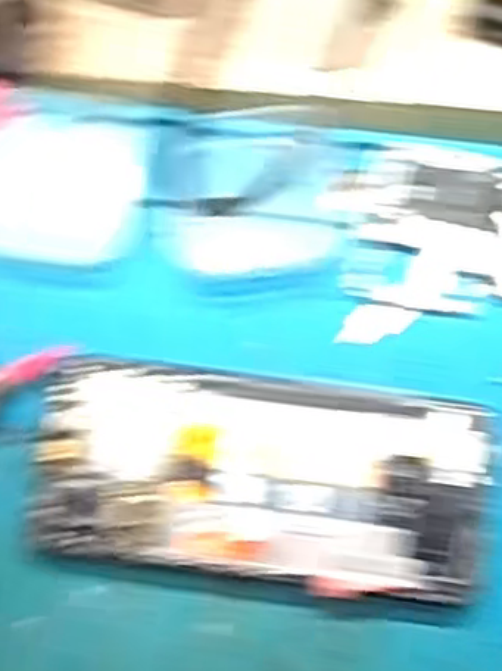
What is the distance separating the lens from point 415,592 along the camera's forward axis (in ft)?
1.067

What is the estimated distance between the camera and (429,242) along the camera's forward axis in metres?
0.377

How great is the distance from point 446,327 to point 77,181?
0.149 meters

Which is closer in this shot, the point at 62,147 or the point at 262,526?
the point at 262,526

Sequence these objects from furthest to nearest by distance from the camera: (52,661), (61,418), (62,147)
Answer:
(62,147) > (61,418) > (52,661)

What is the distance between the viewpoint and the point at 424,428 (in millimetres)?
348

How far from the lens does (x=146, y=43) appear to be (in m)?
0.420

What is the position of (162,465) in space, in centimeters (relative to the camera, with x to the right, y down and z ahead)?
(-3.2, 4.7, 34.6)

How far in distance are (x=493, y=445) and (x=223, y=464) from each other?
0.096 m

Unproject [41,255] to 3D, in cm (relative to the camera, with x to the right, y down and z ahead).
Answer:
(-7.8, -2.9, 37.2)

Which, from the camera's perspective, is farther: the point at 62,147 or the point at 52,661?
the point at 62,147

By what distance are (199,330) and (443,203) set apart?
0.345ft

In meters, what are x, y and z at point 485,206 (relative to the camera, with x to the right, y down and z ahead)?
(0.089, -0.048, 0.382)

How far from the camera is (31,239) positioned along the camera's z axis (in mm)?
373

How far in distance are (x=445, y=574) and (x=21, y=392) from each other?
16.5 cm

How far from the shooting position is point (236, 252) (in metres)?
0.376

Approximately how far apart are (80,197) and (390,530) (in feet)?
0.556

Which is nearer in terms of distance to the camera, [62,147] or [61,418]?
[61,418]

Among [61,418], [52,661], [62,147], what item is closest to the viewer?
[52,661]

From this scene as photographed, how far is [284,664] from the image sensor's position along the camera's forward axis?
0.322 meters

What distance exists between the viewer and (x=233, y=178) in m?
0.385

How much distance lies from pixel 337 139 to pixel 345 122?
0.035 ft

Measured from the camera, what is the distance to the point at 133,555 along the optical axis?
0.333m
